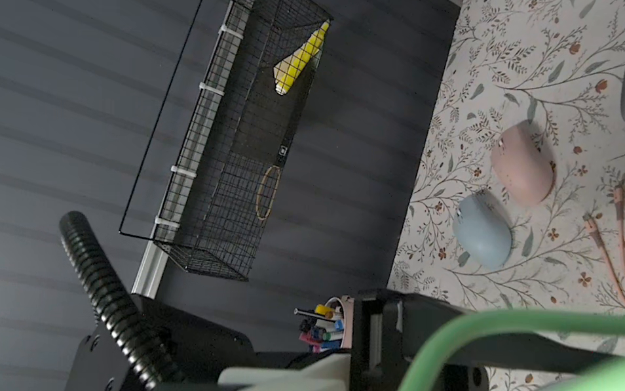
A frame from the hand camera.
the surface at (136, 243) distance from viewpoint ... 69.5 cm.
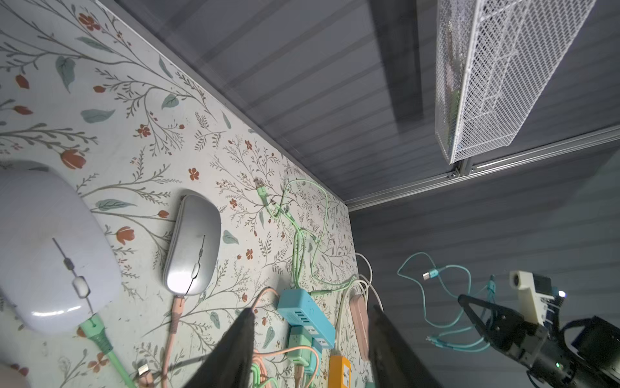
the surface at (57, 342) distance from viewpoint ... 15.8 cm.
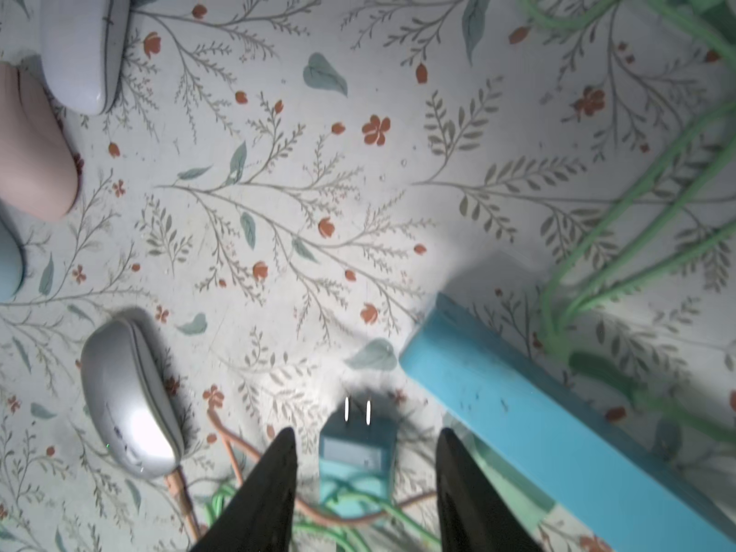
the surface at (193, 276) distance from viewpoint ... 21.7 cm.
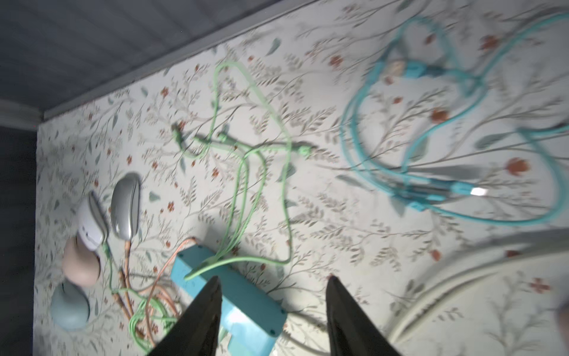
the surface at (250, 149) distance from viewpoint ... 28.8 cm.
